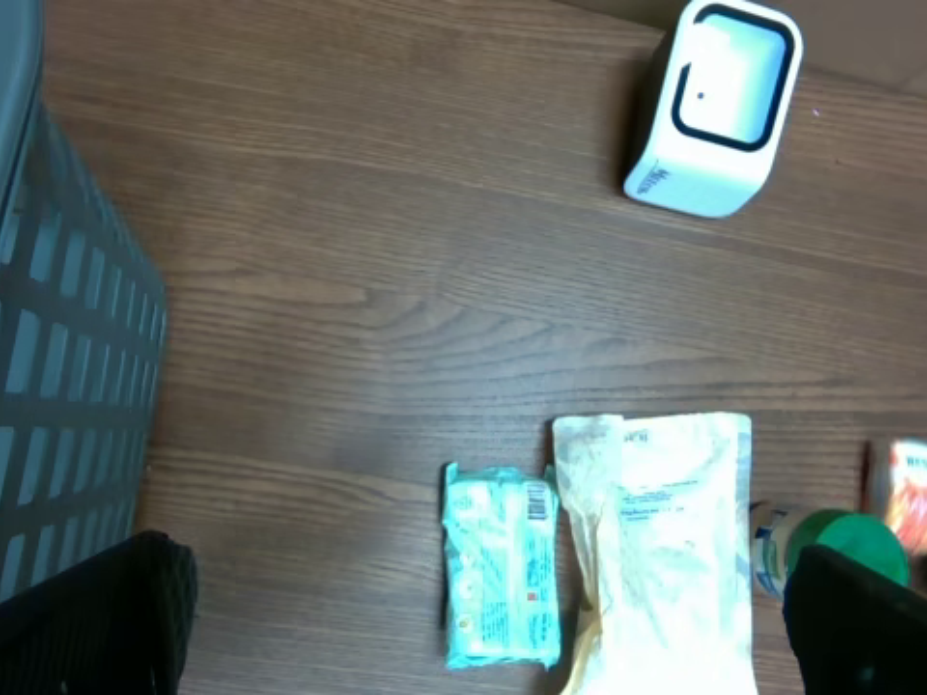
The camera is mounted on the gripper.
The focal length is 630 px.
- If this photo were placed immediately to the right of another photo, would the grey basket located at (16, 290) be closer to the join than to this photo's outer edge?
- Yes.
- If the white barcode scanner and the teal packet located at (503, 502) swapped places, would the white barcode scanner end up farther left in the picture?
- Yes.
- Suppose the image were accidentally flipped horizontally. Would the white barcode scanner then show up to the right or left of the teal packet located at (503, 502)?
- Left.
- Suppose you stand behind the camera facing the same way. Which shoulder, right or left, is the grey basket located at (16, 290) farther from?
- Right.
